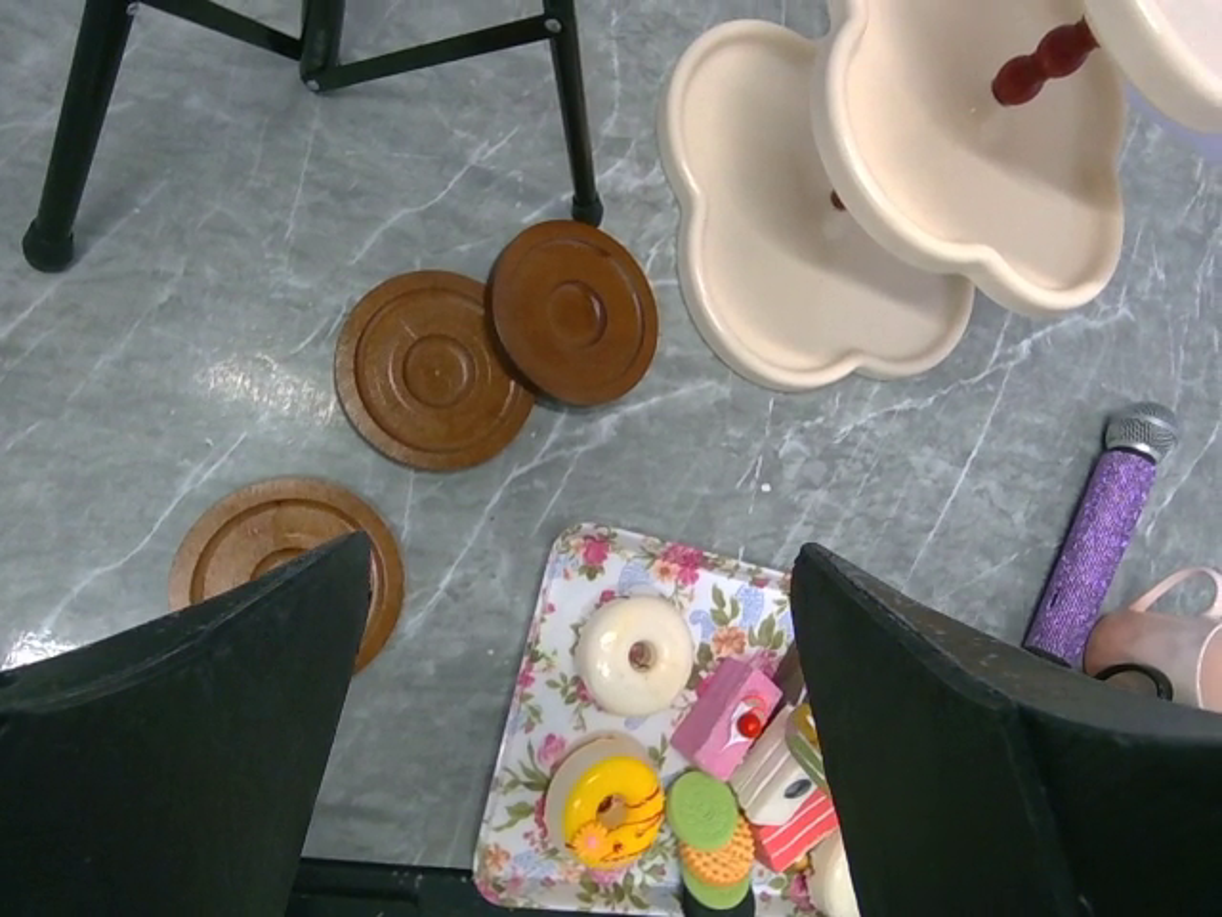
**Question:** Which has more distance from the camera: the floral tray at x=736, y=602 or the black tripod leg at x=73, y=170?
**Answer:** floral tray

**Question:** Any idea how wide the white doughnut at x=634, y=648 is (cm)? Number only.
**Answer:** 6.7

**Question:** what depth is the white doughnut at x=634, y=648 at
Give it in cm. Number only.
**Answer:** 44.0

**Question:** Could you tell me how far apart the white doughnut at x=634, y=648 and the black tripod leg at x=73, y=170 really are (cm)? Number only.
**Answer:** 35.3

